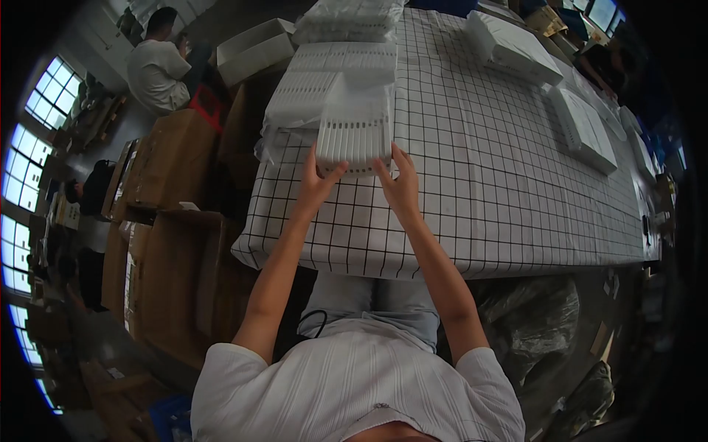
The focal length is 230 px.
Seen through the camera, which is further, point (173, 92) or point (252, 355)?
point (173, 92)

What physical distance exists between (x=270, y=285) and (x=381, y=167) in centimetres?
28.7

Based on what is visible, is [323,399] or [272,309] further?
[272,309]

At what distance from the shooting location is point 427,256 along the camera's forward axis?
359 millimetres

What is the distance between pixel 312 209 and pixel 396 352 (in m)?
0.278

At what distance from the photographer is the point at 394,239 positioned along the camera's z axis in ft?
1.532

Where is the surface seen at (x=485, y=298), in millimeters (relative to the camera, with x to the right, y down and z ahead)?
(399, 205, 545)

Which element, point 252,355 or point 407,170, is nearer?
point 252,355

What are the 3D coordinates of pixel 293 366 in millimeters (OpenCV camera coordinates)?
(-65, 165, 227)

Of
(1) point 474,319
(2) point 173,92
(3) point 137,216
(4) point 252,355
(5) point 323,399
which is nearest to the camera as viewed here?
(5) point 323,399

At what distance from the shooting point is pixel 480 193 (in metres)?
0.467

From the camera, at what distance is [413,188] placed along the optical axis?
36.7 cm

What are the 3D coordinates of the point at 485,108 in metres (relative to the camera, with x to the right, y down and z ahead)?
(0.414, -0.359, 0.519)

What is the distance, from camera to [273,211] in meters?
0.507

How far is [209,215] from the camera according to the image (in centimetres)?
64.8

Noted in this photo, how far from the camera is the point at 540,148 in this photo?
1.552 ft

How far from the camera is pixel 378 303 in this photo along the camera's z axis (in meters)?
0.562

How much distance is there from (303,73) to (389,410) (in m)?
0.707

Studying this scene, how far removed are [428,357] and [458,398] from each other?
10.1cm

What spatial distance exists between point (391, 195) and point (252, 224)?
32.9cm

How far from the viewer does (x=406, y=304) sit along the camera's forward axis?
501mm

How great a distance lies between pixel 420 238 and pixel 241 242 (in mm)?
404

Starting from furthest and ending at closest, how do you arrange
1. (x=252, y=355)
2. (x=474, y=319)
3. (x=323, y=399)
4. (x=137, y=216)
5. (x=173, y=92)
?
(x=173, y=92) > (x=137, y=216) > (x=474, y=319) > (x=252, y=355) > (x=323, y=399)
